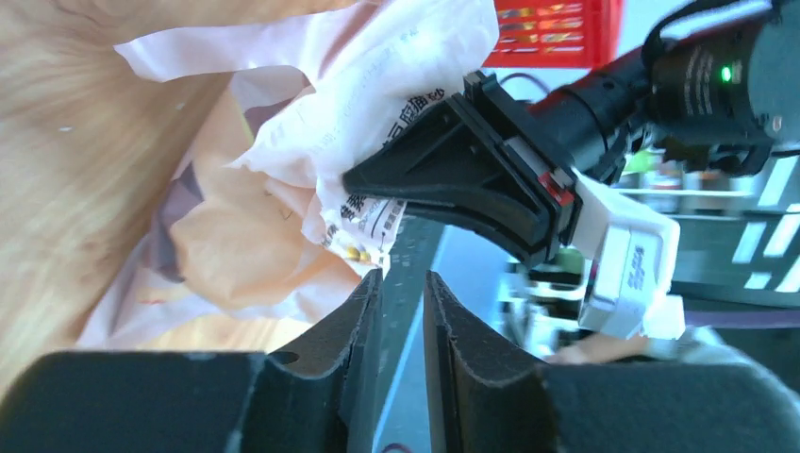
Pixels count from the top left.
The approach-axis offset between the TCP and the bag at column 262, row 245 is 2.4 in.
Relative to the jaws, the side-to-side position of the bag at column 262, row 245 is 3.2 in left.
